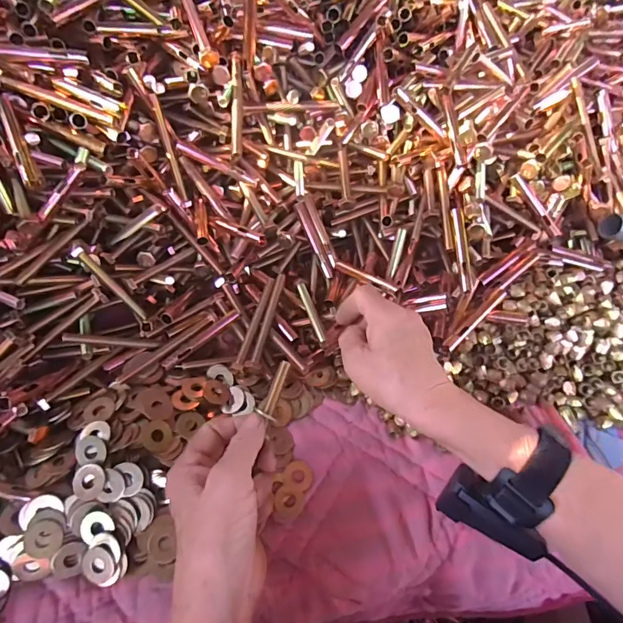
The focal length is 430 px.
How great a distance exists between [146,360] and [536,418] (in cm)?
36.0

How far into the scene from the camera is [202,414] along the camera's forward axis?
0.38m

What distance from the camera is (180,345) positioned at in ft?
1.32

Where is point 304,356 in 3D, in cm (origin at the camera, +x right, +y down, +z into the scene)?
(-0.7, 4.4, 41.9)

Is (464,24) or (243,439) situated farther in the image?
(464,24)

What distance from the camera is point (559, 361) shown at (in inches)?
16.42

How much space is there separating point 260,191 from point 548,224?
1.004 feet

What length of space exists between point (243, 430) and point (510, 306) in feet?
0.92

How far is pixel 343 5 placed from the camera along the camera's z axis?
44.6 cm

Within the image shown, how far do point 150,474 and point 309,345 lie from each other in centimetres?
17.8

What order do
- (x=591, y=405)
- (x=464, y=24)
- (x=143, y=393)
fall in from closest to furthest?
(x=143, y=393), (x=591, y=405), (x=464, y=24)

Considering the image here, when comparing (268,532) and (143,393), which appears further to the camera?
(143,393)

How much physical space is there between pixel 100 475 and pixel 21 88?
1.070 ft

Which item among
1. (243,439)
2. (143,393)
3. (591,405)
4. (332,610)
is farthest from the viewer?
(591,405)

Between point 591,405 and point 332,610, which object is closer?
point 332,610

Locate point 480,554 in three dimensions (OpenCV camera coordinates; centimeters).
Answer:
(13.2, 19.1, 33.8)

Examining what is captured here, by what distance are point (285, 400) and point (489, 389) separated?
0.628 ft

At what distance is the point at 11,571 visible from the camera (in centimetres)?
30.1

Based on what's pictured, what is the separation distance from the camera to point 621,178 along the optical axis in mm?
501

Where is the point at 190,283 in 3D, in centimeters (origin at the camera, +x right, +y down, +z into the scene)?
(-12.9, -3.0, 46.1)

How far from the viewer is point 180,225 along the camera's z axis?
43.9 centimetres

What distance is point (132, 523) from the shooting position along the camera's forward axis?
317 mm

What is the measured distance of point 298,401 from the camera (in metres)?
0.40
